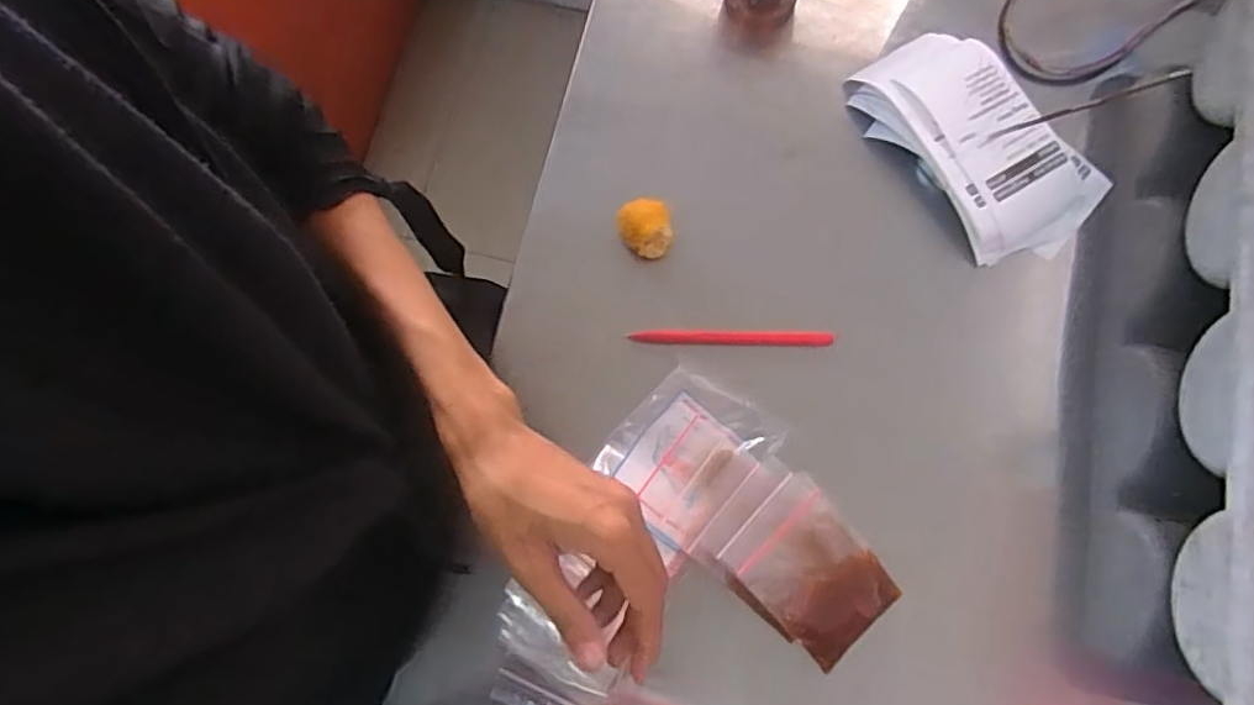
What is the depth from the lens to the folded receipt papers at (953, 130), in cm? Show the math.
Edges: (889, 53), (1063, 246)
Physical size across the view ≈ 18.1 cm
Size in the image = sqrt((1063 - 889)^2 + (246 - 53)^2) = 260 px
Focal length ≈ 710 px
Distance = focal length * physical size / size in the image = 710 * 18.1 / 260 = 49.4 cm
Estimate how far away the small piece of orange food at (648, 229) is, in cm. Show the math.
Edges: (645, 197), (645, 260)
Physical size across the view ≈ 4.4 cm
Size in the image = 260 - 197 = 63 px
Distance = focal length * physical size / size in the image = 710 * 4.4 / 63 = 49.6 cm
